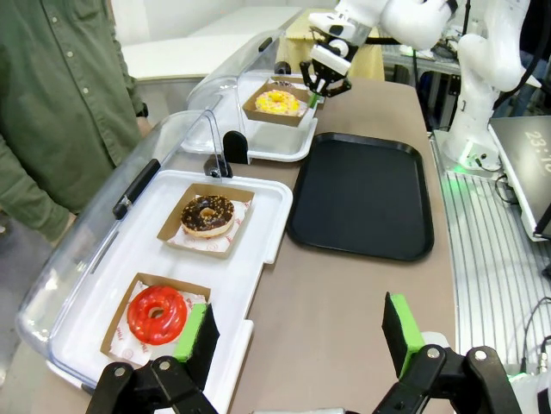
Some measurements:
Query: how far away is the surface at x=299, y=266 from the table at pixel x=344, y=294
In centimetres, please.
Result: 8.6 centimetres
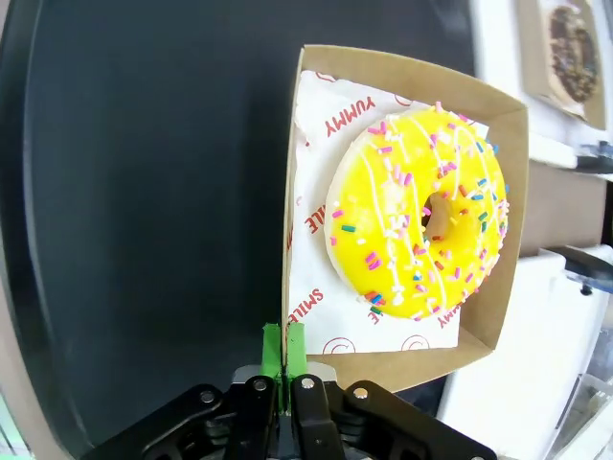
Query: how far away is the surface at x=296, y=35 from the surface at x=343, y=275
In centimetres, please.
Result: 11.7 centimetres
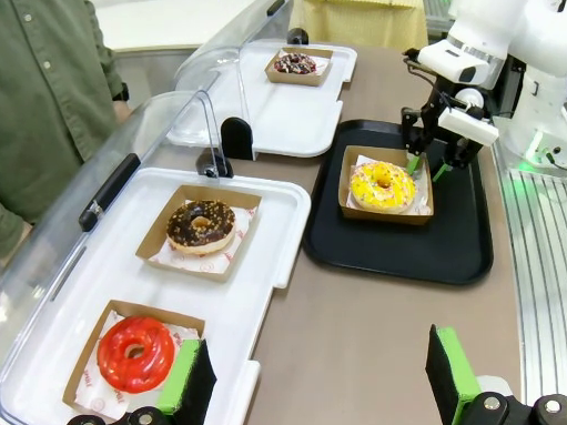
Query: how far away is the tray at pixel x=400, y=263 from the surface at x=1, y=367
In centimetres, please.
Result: 45.9 centimetres
